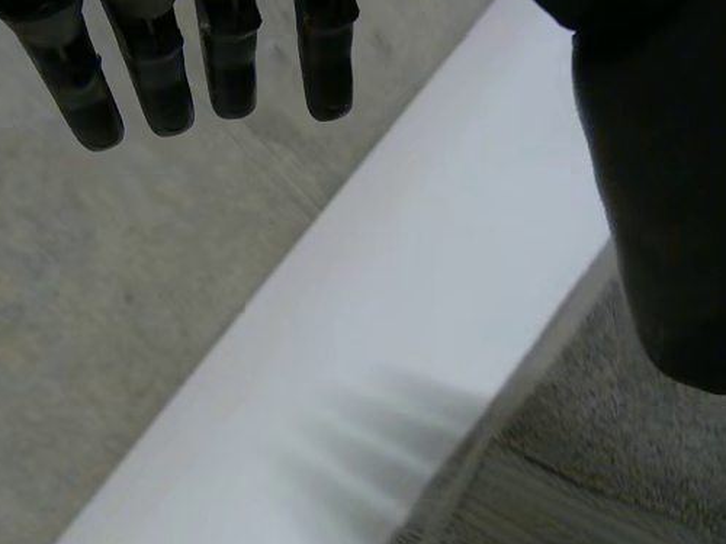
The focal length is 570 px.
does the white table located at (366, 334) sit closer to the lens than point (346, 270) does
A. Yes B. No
A
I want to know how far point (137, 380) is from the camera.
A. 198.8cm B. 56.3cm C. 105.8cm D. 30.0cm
B
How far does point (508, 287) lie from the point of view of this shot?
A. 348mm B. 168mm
A
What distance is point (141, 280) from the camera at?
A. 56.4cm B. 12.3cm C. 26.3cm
A
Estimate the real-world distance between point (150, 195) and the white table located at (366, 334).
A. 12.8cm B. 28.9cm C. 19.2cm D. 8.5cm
B
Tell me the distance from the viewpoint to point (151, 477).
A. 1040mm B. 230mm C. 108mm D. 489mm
D
